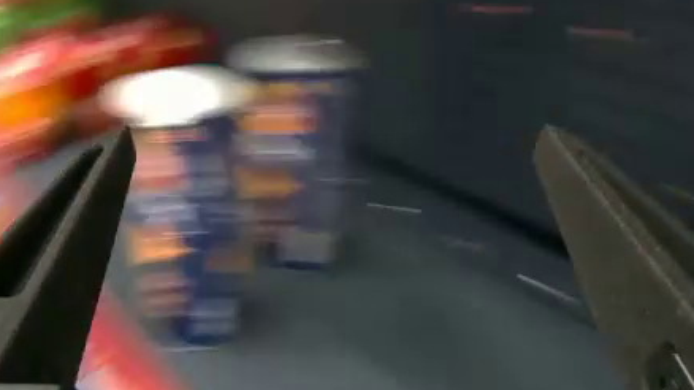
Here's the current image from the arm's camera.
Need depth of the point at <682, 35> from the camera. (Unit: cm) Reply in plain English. About 40.0 centimetres.
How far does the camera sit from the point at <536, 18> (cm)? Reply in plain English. Around 44.7 centimetres.
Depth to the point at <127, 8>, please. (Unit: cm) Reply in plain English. Maybe 75.3 centimetres.
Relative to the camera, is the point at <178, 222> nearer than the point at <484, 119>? yes
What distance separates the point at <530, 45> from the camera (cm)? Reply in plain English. Estimated at 45.9 centimetres.
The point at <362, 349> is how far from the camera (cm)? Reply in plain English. Somewhere near 43.3 centimetres.
